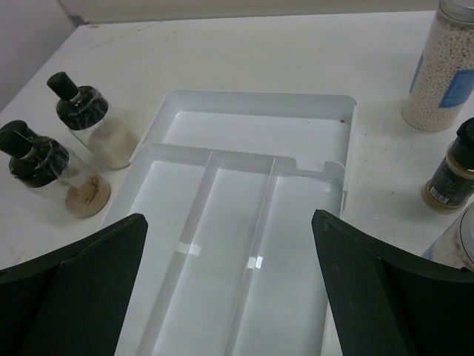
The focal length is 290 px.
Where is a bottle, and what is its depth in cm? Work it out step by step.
Pixel: (91, 119)
Endpoints: (75, 135), (107, 102)
Size in pixels = sqrt((107 - 75)**2 + (135 - 102)**2) = 46 px
True size ~ 5.8 cm
Depth = focal length * true size / size in pixels = 290 * 5.8 / 46 = 36.6 cm
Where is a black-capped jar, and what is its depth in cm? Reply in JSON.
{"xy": [448, 190], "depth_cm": 27.1}
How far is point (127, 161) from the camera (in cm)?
42.2
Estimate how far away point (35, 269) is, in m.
0.079
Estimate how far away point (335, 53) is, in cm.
45.8
